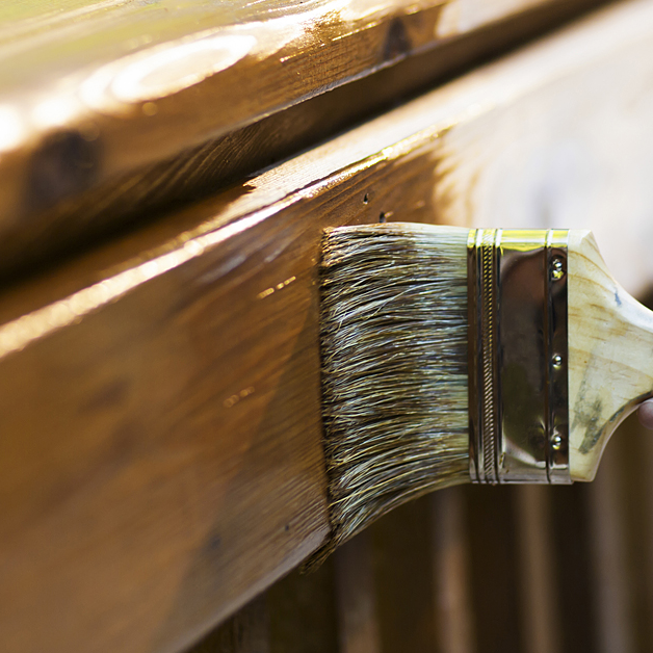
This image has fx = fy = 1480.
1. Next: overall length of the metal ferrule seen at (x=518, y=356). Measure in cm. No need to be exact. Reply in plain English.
The object referred to as the metal ferrule seen at (x=518, y=356) is roughly 10 cm long.
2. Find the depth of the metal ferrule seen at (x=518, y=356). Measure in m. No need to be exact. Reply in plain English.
The metal ferrule seen at (x=518, y=356) sits 0.58 m from the camera.
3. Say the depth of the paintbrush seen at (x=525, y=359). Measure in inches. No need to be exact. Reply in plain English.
The paintbrush seen at (x=525, y=359) has a depth from the camera of 23 in.
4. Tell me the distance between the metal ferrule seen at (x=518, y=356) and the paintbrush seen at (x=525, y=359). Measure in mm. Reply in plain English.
The Euclidean distance from the metal ferrule seen at (x=518, y=356) to the paintbrush seen at (x=525, y=359) measures 3 mm.
